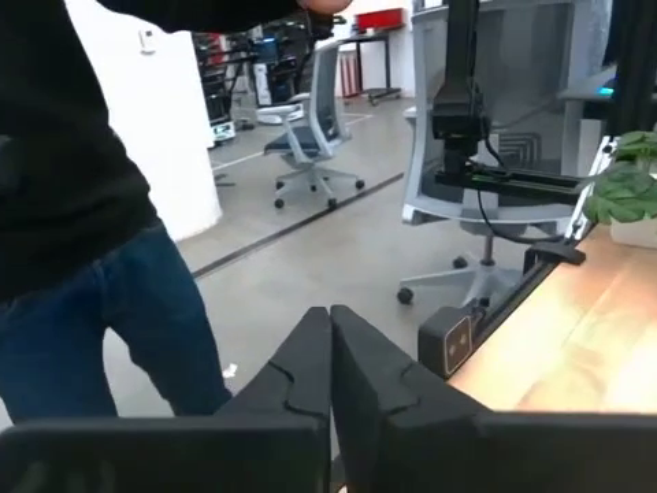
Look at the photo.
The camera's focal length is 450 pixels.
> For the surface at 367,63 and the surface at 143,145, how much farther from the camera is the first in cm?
362cm
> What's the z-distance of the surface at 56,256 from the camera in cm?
54cm
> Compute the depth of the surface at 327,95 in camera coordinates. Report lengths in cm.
291cm
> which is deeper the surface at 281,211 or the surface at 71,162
the surface at 281,211
